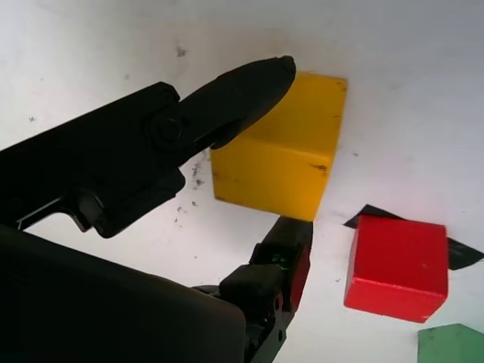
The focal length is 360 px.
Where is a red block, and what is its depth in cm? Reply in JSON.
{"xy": [396, 267], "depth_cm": 20.3}
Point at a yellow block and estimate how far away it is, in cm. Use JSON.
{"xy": [279, 154], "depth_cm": 14.1}
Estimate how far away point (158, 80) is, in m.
0.197
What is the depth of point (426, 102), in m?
0.158
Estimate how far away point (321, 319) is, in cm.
38.8
